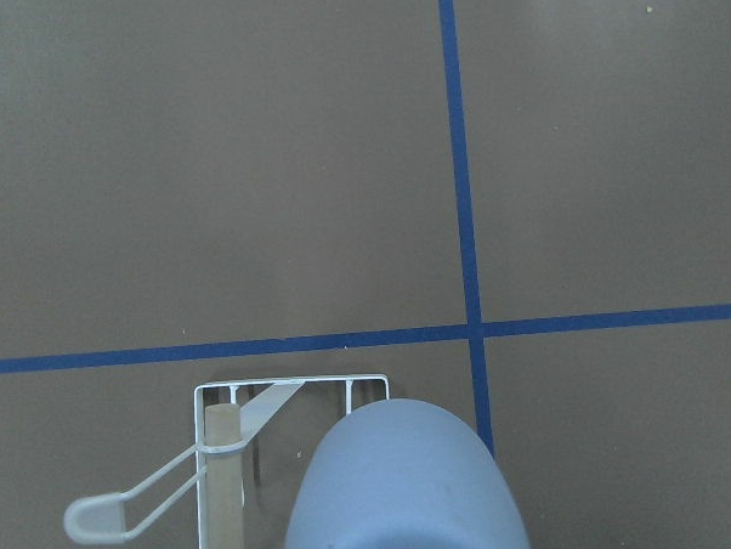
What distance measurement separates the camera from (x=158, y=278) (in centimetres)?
40.1

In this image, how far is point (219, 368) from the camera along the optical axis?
0.40 meters

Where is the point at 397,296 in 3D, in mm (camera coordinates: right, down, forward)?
(22, 16, 391)

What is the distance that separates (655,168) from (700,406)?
163mm

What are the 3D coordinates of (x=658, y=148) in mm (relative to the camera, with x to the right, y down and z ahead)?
(201, -86, 385)

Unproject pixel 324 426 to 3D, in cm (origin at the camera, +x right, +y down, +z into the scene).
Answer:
(-2.8, 10.5, 38.8)

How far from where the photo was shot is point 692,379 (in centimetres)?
37.7

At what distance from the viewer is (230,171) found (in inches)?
15.83

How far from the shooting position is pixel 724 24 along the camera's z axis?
1.268 ft

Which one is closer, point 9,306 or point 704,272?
point 704,272

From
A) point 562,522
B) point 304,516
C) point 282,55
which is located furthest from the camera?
point 282,55

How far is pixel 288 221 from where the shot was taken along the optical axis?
0.40 meters

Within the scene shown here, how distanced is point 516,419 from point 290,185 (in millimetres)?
224

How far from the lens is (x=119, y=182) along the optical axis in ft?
1.33

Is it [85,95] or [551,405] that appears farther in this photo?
[85,95]

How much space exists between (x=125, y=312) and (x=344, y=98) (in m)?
0.22

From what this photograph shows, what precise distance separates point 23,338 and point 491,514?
0.38m

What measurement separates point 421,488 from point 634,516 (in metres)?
0.31

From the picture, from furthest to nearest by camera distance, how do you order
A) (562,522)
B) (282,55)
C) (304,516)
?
(282,55) → (562,522) → (304,516)

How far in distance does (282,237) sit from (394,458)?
0.888 ft

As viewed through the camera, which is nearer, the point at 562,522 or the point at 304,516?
the point at 304,516

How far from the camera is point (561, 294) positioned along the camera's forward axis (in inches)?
15.13

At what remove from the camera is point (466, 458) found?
154 millimetres
